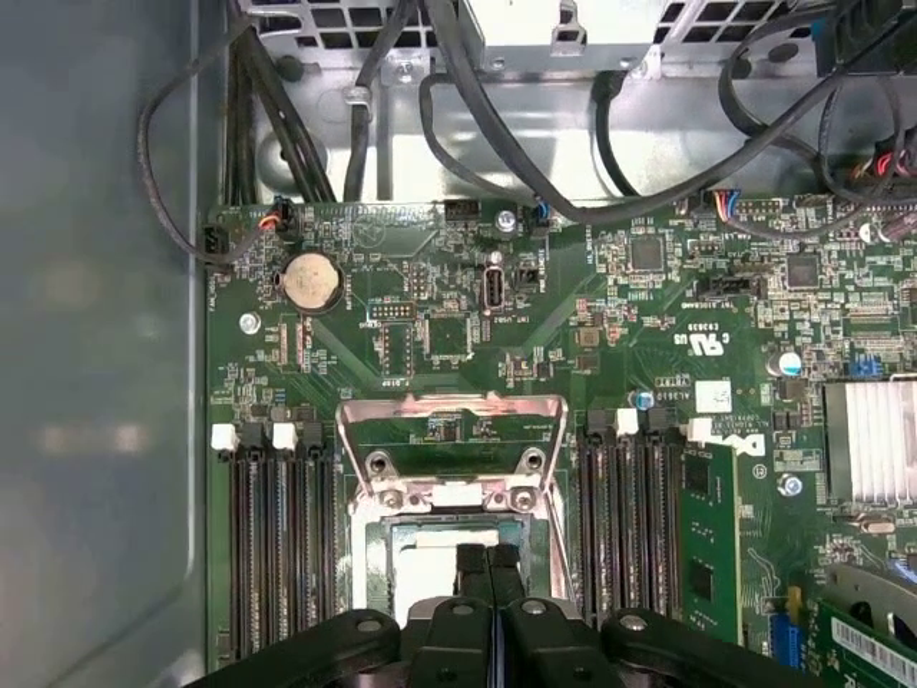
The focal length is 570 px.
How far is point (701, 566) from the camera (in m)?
0.185
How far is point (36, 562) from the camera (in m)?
0.124
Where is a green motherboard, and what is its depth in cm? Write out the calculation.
Pixel: (622, 402)
Edges: (212, 433), (861, 435)
Size in pixels = sqrt((861 - 212)**2 + (435 - 433)**2) = 649 px
Actual size ~ 22.0 cm
Distance = focal length * actual size / size in pixels = 570 * 22.0 / 649 = 19.3 cm
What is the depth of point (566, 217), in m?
0.193
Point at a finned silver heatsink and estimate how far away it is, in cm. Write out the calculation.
Pixel: (870, 422)
Edges: (871, 381), (871, 503)
Size in pixels = 503 - 381 = 122 px
Actual size ~ 4.2 cm
Distance = focal length * actual size / size in pixels = 570 * 4.2 / 122 = 19.6 cm
